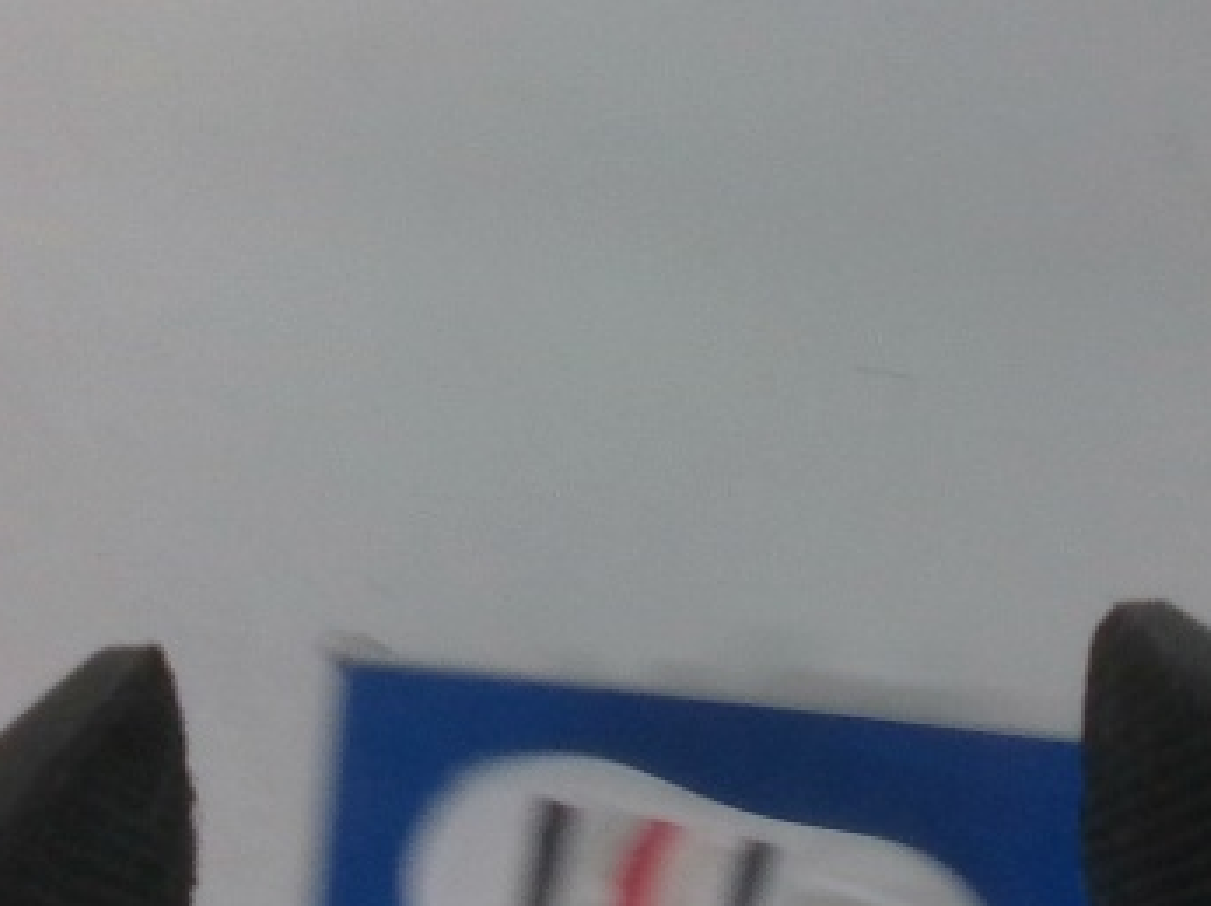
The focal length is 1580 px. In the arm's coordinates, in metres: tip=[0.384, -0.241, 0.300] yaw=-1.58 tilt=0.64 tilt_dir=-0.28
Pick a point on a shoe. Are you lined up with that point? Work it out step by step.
Shoe: at (677, 886)
Spot straight below the gripper: (418, 762)
Error right in the image ≈ 0.062 m
Error up in the image ≈ -0.030 m
Image right, in the arm's axes = (cos(yaw), sin(yaw)) = (cos(-1.58), sin(-1.58)) = (-0.009, -1.000)
Image up, in the arm's axes = (-sin(yaw), cos(yaw)) = (1.000, -0.009)
Move = error right × image right + error up × image up = 0.062 × (-0.009, -1.000) + (-0.030) × (1.000, -0.009) = (-0.031, -0.062) m
New position = tip + move = (0.384, -0.241) + (-0.031, -0.062) = (0.353, -0.303) m
Distance to move = √((-0.031)² + (-0.062)²) = 0.069 m
Lined up (within 0.02 m)? 0.069 ≥ 0.02, so no
